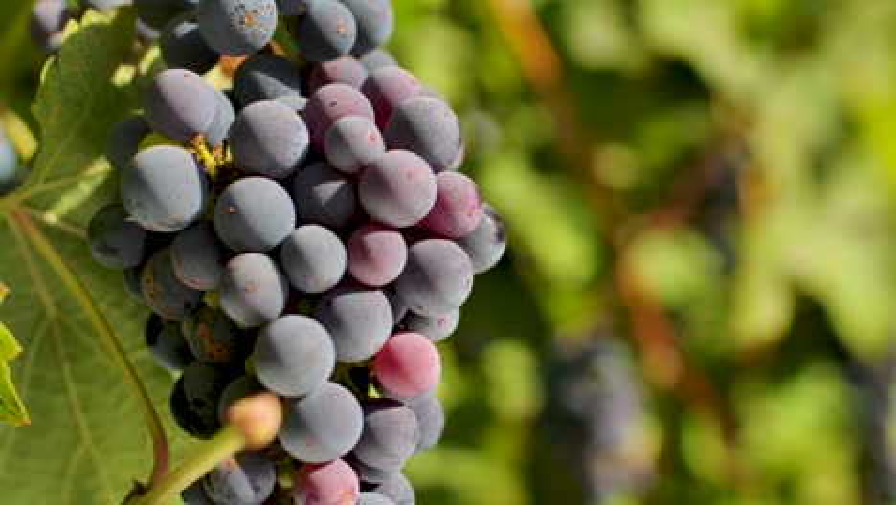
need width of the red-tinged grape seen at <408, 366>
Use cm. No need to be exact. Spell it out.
One centimetre.

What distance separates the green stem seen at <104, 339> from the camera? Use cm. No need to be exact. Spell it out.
Thirty-six centimetres.

